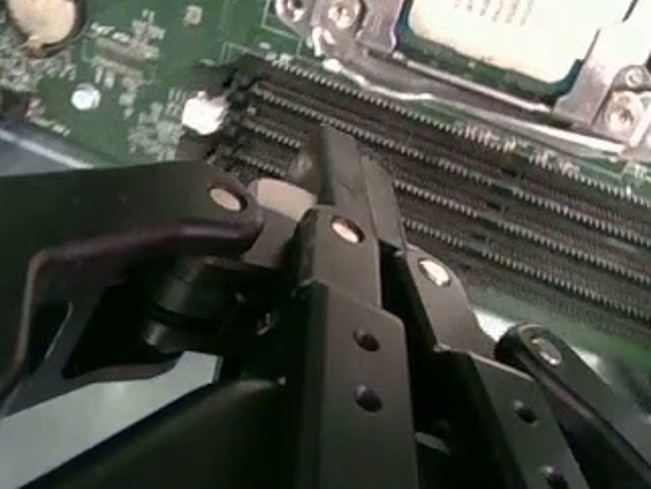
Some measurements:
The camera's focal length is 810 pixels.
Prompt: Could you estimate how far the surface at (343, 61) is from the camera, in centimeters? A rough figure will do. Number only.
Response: 20

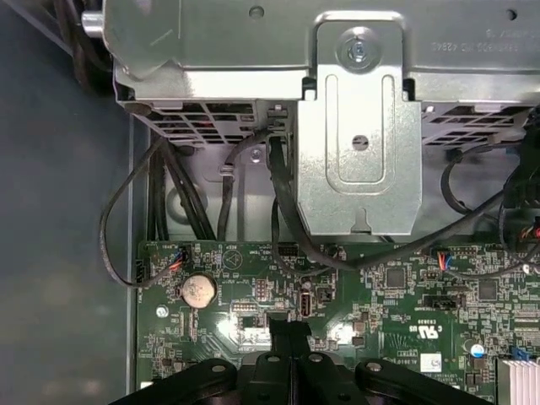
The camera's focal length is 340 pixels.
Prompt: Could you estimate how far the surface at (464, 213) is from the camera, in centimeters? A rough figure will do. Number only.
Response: 20

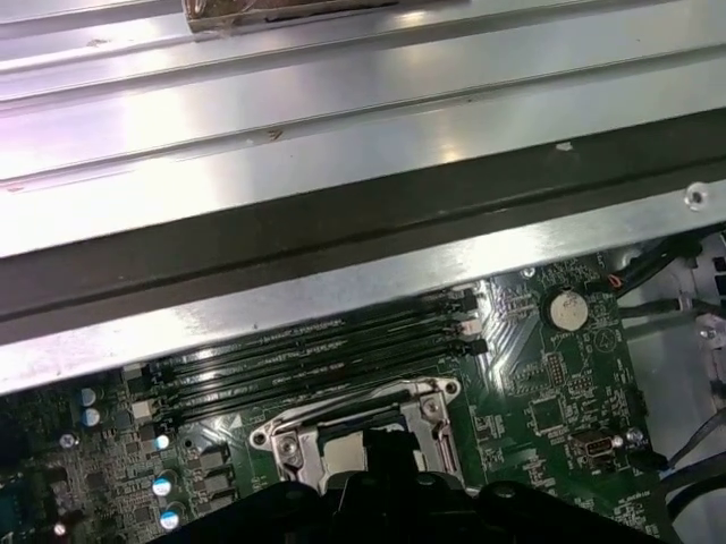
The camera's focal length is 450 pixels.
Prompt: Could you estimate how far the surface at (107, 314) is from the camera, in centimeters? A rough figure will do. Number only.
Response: 6

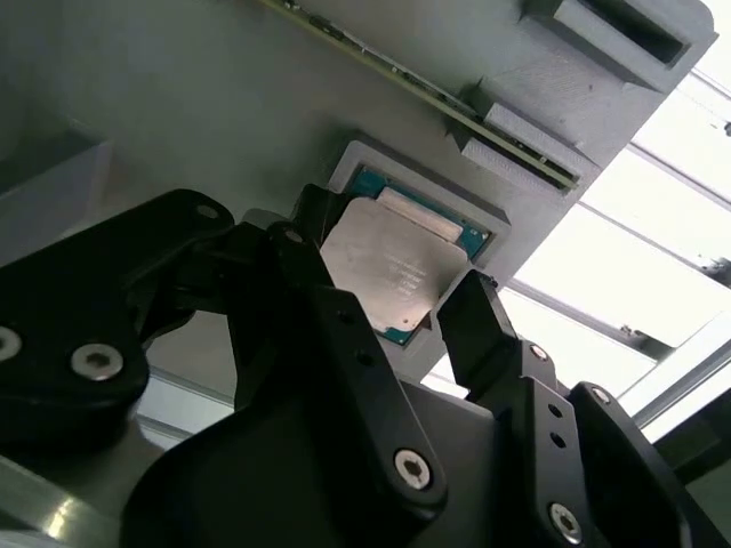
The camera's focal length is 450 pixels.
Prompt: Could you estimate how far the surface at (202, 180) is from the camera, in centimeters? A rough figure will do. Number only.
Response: 15

